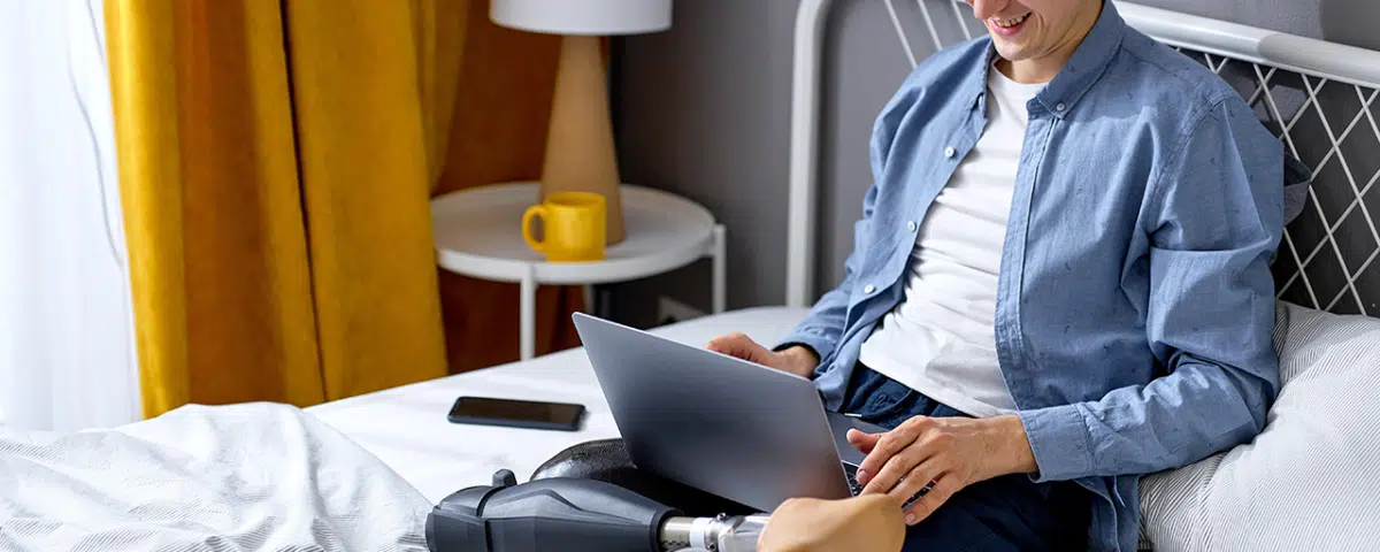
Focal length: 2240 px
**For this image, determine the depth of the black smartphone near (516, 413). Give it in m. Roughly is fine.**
2.62 m

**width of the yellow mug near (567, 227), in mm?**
113 mm

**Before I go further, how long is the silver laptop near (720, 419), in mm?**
310 mm

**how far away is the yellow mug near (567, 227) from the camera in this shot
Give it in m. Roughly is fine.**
3.08 m

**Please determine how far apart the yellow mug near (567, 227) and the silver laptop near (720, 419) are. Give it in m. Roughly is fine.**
0.94 m

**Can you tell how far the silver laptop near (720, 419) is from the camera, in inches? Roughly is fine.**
86 in

